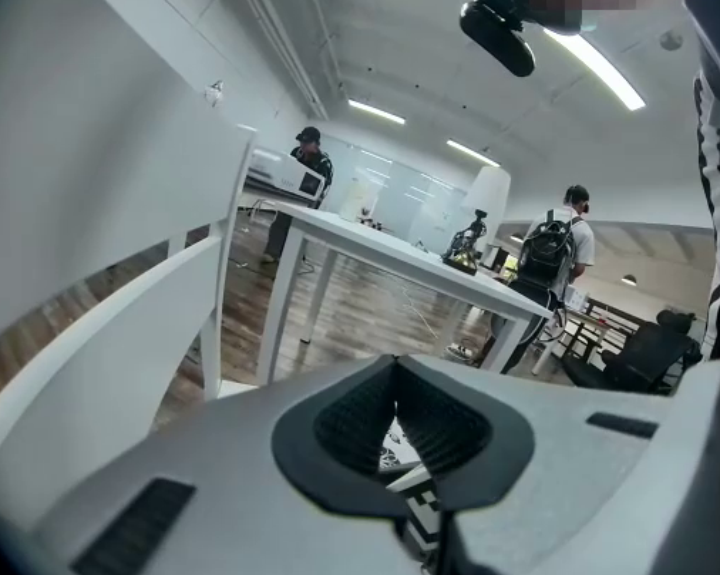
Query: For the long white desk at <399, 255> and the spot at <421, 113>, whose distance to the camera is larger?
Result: spot at <421, 113>
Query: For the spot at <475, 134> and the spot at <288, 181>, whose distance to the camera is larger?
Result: spot at <475, 134>
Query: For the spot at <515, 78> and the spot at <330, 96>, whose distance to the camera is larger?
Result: spot at <330, 96>
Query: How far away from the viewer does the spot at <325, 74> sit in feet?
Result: 10.8
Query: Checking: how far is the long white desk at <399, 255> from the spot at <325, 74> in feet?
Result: 17.2
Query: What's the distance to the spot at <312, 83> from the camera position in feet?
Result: 10.8
